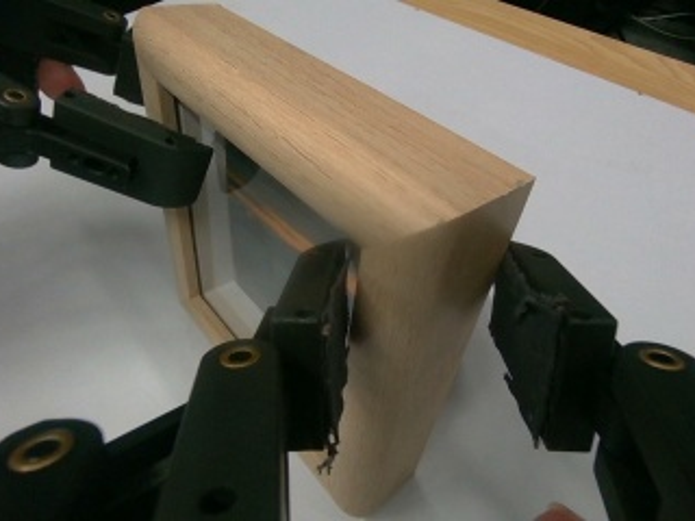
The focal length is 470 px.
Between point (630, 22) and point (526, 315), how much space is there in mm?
1864

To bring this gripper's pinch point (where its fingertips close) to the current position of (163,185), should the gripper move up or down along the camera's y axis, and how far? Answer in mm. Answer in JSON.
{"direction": "up", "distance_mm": 28}

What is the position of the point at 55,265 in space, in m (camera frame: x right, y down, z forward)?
(-0.148, 0.003, 0.247)

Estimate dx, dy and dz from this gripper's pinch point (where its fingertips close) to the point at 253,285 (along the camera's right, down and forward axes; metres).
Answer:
(-0.050, 0.003, 0.064)

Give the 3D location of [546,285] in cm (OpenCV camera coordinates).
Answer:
(3.4, 0.4, 7.8)

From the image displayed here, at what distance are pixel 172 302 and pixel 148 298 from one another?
13 millimetres

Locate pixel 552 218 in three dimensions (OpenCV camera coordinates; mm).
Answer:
(104, -21, 234)

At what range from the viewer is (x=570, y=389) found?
0.233ft

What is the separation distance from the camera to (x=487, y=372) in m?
0.185

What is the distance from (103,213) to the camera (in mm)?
270

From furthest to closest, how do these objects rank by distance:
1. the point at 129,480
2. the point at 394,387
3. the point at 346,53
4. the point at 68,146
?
the point at 346,53 → the point at 68,146 → the point at 394,387 → the point at 129,480

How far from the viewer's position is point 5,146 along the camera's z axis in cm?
12.5

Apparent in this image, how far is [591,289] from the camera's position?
20.4cm

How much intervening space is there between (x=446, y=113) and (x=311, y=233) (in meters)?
0.220

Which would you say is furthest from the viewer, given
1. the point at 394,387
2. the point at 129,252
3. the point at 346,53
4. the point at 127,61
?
the point at 346,53

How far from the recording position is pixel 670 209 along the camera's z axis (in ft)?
0.751

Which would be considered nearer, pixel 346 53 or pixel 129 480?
pixel 129 480

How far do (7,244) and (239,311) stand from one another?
16.0cm

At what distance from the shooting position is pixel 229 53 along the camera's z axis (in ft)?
0.361

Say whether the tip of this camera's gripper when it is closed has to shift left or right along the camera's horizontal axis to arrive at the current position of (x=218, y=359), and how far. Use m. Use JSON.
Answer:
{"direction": "left", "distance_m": 0.033}

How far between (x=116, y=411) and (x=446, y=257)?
0.558 ft

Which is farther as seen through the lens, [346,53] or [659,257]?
[346,53]

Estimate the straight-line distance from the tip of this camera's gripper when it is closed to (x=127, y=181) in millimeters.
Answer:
87

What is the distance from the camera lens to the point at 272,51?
0.118 m

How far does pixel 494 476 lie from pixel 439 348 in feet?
0.302

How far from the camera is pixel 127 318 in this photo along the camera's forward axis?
0.727 ft

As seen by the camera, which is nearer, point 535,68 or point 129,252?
point 129,252
